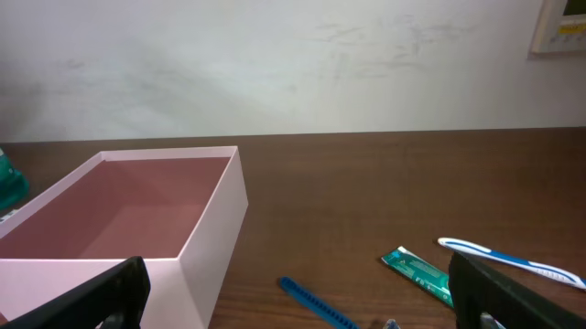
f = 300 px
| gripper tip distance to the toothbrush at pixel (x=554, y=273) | 31.4 centimetres |
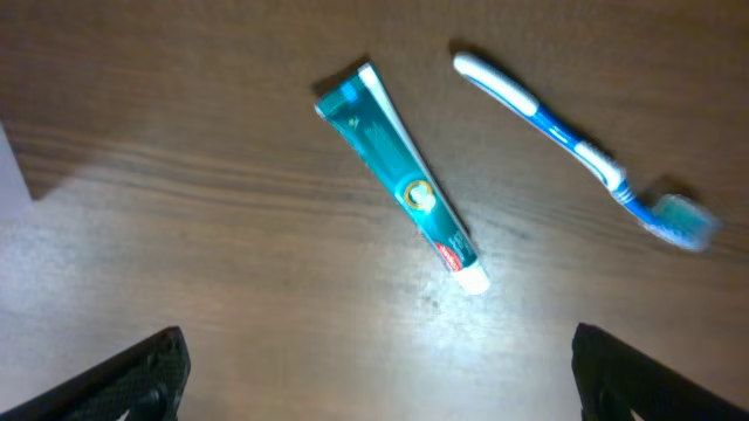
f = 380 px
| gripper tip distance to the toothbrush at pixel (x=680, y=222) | 22.7 centimetres |
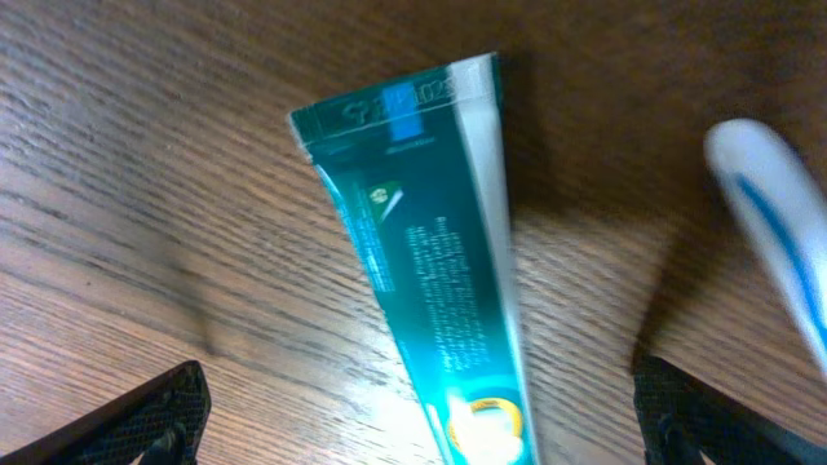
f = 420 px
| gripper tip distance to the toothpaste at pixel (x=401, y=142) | 5.5 centimetres |
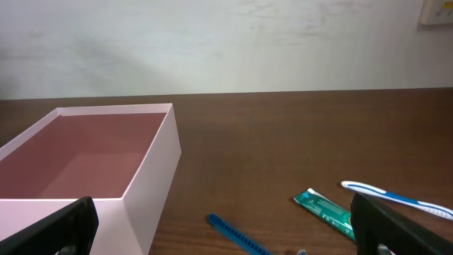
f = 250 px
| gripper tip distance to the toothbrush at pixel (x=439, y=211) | 31.4 centimetres |
